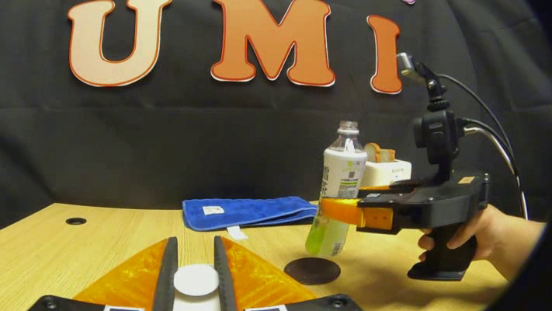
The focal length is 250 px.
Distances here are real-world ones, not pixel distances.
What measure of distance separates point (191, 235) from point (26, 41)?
76.0 cm

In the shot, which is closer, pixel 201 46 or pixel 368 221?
pixel 368 221

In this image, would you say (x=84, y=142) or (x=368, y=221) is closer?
(x=368, y=221)

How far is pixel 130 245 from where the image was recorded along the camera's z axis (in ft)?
1.340

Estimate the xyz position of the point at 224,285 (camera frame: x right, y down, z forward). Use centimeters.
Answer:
(-1.7, 6.6, 9.6)

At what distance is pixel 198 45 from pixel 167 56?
0.089m

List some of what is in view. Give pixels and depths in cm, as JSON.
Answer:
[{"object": "white teacup lid", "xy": [196, 281], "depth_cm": 10.0}, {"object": "coaster", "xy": [311, 271], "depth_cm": 37.6}, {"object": "bottle", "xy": [338, 193], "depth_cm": 31.7}]

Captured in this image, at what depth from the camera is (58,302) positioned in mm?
48

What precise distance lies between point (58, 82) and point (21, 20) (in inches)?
11.29

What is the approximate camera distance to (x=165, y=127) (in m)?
0.586

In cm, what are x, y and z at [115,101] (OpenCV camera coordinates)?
(-40.5, -15.7, 52.4)

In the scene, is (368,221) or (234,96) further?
(234,96)

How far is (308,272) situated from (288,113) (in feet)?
1.454

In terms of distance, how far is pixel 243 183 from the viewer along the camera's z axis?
2.225 feet

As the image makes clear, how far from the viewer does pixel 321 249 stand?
0.340m

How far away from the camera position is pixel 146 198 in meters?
0.617

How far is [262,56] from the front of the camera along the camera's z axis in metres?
0.605

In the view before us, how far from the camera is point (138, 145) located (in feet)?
1.885
